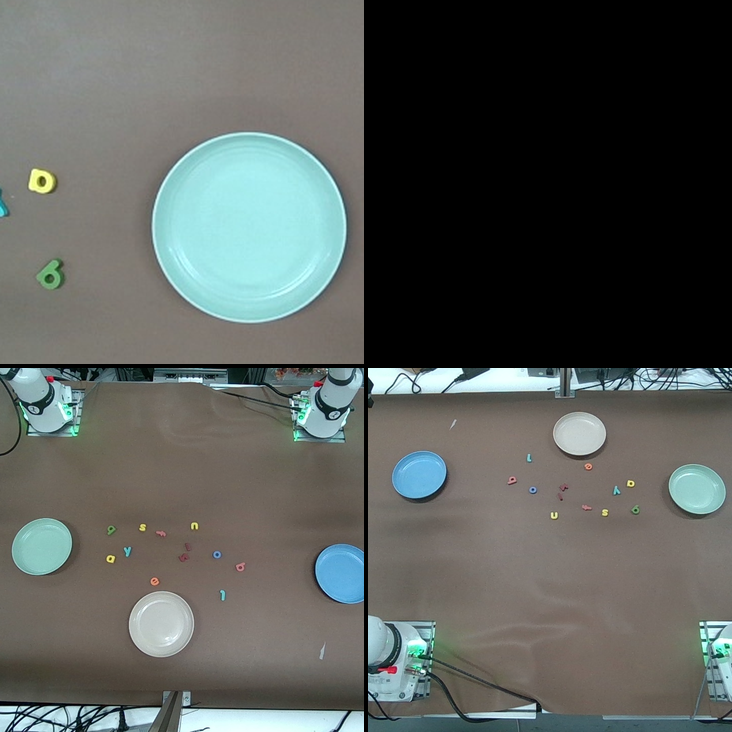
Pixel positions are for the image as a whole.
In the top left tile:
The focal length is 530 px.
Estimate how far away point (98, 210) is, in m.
0.570
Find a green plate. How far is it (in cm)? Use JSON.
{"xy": [250, 228], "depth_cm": 56.1}
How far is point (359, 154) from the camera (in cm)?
54.8
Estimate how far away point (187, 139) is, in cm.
55.3
